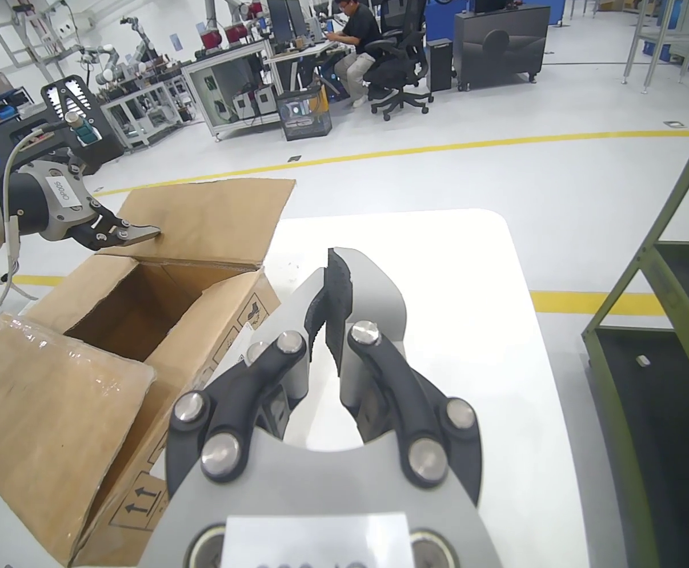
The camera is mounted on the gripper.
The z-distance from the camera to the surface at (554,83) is 2.57 meters.
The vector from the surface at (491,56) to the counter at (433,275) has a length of 3.38 meters.
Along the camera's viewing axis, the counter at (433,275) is 0.42 meters out.
